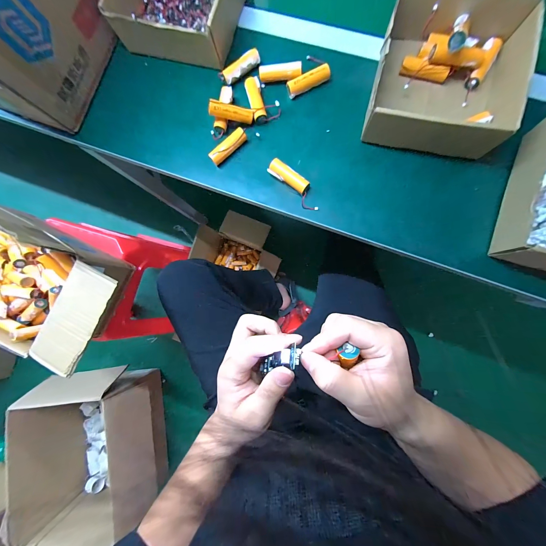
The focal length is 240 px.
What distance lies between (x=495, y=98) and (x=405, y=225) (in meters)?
0.226

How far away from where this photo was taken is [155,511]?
0.308 metres

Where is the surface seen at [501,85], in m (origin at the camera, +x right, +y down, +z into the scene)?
(0.343, -0.282, 0.355)

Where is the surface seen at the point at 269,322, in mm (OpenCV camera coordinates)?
(-4, 54, 257)

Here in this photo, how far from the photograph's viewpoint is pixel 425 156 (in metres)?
0.389

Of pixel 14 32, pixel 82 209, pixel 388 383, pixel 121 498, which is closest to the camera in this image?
pixel 388 383

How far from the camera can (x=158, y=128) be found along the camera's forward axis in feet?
1.476

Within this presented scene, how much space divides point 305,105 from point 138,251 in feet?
1.922

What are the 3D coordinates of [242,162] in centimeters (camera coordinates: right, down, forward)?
(-5.3, -19.4, 41.7)

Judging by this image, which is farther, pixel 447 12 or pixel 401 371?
pixel 447 12

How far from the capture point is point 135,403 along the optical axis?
36.96 inches

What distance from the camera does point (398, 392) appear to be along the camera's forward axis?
0.680 ft

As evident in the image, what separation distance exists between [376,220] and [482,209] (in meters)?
0.162

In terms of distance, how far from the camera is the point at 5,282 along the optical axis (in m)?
0.497

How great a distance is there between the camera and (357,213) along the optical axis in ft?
1.291

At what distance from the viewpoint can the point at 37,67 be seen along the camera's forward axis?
0.359 metres

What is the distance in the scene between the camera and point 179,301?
2.014 ft

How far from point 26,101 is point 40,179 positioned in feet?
4.883

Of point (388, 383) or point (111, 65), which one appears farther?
point (111, 65)

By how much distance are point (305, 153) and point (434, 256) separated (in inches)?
10.57

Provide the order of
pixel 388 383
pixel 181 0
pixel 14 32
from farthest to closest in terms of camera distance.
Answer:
pixel 181 0
pixel 14 32
pixel 388 383

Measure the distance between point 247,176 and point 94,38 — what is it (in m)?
0.375

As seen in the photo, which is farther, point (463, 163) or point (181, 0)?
point (181, 0)
